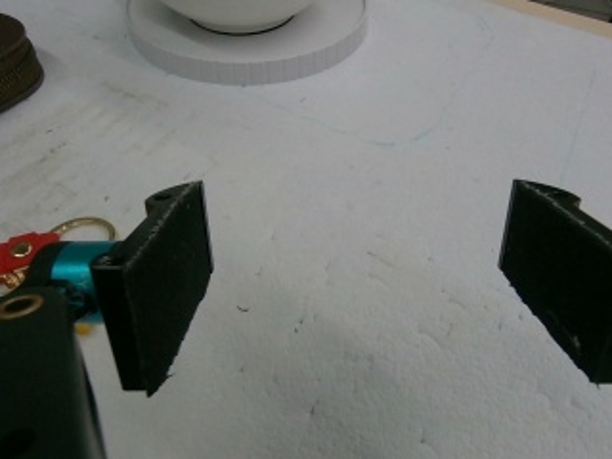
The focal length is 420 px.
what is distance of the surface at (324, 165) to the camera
20.9 centimeters.
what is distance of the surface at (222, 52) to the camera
24.9 centimeters.
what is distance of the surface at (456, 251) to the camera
17.7 centimeters.
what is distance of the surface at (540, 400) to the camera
13.8 centimeters.
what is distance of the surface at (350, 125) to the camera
22.9 centimeters.
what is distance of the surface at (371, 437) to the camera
13.3 centimeters.
